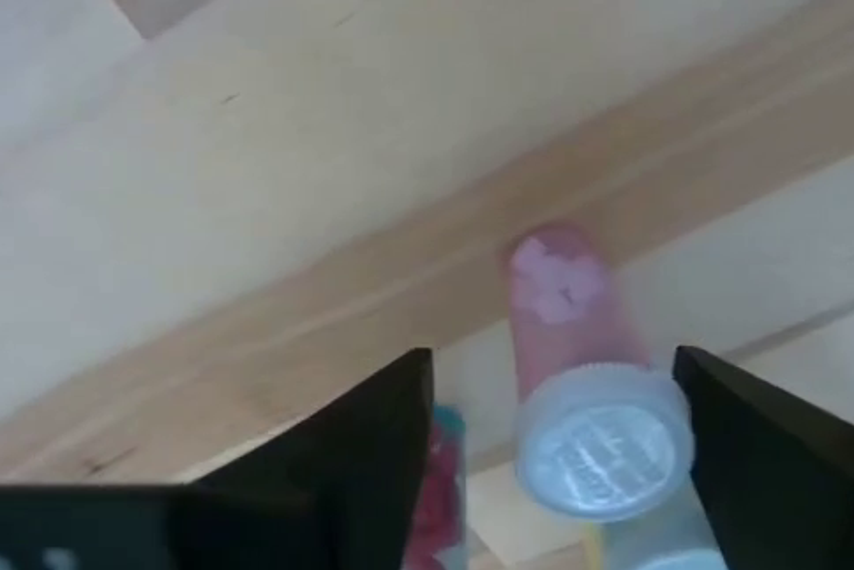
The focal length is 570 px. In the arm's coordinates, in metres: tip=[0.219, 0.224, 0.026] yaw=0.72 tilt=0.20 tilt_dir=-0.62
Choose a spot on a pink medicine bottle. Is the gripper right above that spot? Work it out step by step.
Pink medicine bottle: at (586, 417)
Where the gripper would land: (551, 373)
Gap right in the image ≈ 0.000 m
Gap up in the image ≈ 0.018 m (as if seen from straight overhead; perspective puts the point's pixel below the landing spot)
Image right, in the arm's axes = (cos(yaw), sin(yaw)) = (cos(0.72), sin(0.72)) = (0.752, 0.659)
Image up, in the arm's axes = (-sin(yaw), cos(yaw)) = (-0.659, 0.752)
Move = gap right × image right + gap up × image up = 0.000 × (0.752, 0.659) + 0.018 × (-0.659, 0.752) = (-0.012, 0.014) m
New position = tip + move = (0.219, 0.224) + (-0.012, 0.014) = (0.207, 0.238) m
Distance to move = √((-0.012)² + 0.014²) = 0.018 m
Lined up (within 0.02 m)? 0.018 < 0.02, so yes
